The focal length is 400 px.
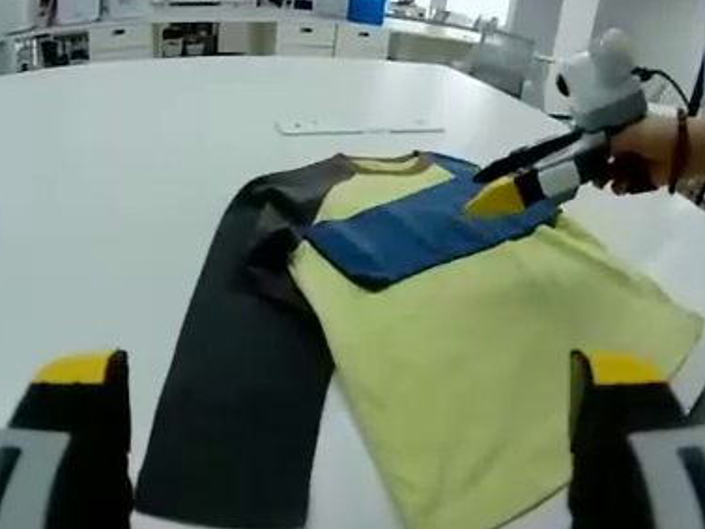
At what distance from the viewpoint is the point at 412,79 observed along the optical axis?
3.216 ft

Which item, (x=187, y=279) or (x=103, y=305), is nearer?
(x=103, y=305)

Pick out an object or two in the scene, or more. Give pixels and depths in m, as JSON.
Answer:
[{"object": "garment", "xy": [462, 329], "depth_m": 0.293}]

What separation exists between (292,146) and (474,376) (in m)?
0.392

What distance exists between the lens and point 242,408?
0.712 feet

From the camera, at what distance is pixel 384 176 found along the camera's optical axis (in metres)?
0.473

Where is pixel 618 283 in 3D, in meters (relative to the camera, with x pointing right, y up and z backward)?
(0.288, -0.034, -0.361)

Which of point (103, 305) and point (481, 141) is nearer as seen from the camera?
point (103, 305)

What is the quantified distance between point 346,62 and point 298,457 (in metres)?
1.107

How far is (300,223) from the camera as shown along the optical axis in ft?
1.193

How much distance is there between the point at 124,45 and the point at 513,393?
2478mm

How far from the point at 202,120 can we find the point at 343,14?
252.8 centimetres

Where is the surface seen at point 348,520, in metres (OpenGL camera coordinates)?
(-0.001, -0.135, -0.174)

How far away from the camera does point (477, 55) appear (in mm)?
2680

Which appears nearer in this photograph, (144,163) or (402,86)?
(144,163)

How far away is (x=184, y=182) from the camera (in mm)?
406

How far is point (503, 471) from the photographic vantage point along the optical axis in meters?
0.201

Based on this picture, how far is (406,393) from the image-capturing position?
0.793ft
